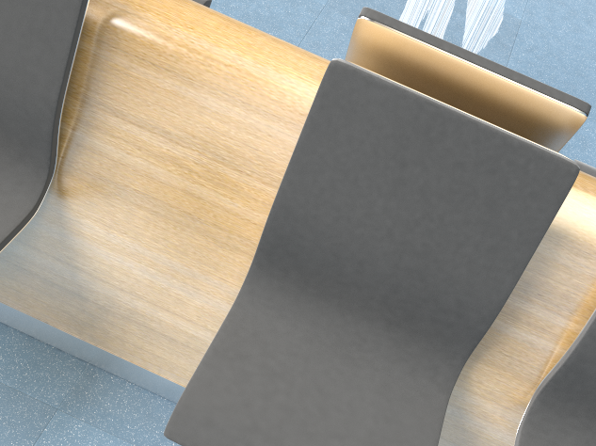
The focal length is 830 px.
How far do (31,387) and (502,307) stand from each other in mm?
1082

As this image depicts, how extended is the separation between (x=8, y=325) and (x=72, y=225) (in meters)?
0.35

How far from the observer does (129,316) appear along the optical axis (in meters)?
1.92

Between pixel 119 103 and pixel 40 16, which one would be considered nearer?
pixel 40 16

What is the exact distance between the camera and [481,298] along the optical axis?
5.31ft

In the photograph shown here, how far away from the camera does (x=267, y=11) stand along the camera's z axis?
314 centimetres

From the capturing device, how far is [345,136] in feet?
5.12

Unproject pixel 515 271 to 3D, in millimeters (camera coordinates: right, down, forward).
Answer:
(412, 92, 1580)

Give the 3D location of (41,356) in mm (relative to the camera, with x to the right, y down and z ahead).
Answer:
(-611, 318, 1982)

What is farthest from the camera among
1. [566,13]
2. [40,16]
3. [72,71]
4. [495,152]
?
[566,13]

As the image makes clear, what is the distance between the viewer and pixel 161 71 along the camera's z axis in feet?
5.48

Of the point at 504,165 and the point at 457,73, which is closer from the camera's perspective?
the point at 504,165

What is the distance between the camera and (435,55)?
5.43 ft

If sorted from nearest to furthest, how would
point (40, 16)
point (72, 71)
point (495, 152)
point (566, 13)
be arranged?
point (495, 152) < point (40, 16) < point (72, 71) < point (566, 13)

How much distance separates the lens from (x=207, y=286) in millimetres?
1838

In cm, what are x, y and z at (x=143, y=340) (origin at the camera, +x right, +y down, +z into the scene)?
(-36, 27, 194)

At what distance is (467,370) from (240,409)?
517 mm

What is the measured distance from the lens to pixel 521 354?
1724mm

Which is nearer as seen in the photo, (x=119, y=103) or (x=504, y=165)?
(x=504, y=165)

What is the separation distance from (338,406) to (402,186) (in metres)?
0.45

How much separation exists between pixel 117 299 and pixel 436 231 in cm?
77

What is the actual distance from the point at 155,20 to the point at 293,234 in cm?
50

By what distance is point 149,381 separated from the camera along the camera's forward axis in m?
1.98
